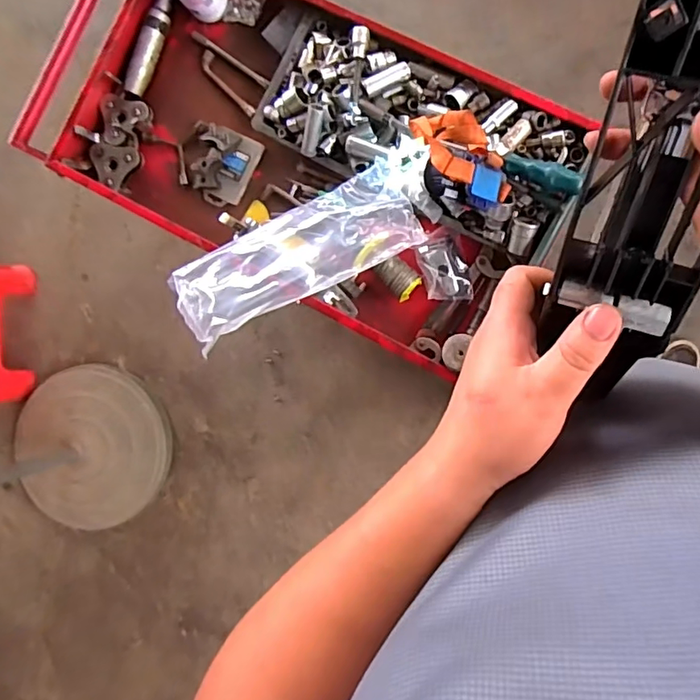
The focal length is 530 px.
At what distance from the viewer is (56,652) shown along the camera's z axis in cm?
164.6

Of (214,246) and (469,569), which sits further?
(214,246)

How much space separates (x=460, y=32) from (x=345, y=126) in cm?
91.8

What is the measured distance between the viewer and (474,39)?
1358 mm

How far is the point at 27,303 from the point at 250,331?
66.6cm

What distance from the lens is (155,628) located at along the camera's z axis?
66.72 inches

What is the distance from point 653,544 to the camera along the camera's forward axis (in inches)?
8.95

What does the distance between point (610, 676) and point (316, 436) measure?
1.34 m

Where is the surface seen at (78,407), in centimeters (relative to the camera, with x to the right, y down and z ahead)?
(-71.9, 14.7, 157.7)

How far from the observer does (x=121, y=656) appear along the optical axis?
1678mm

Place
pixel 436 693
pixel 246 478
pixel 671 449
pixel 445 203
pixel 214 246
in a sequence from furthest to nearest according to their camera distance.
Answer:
pixel 246 478, pixel 214 246, pixel 445 203, pixel 671 449, pixel 436 693

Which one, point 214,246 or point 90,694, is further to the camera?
point 90,694

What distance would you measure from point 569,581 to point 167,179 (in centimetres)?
76.5

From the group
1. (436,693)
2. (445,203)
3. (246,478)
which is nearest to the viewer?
(436,693)

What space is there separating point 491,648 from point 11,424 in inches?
72.20

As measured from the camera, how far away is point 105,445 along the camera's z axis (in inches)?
61.34

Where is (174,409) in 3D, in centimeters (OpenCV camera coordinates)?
(-47.4, 15.9, 158.3)

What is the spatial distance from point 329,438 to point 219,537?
40.1 centimetres

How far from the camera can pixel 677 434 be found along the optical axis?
0.27 meters

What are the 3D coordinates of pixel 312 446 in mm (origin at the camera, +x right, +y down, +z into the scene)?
(-92, 262, 1514)

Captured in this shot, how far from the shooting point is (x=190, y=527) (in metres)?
1.57

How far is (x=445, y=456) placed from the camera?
29.5 centimetres

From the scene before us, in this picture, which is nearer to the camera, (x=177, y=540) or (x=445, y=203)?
(x=445, y=203)
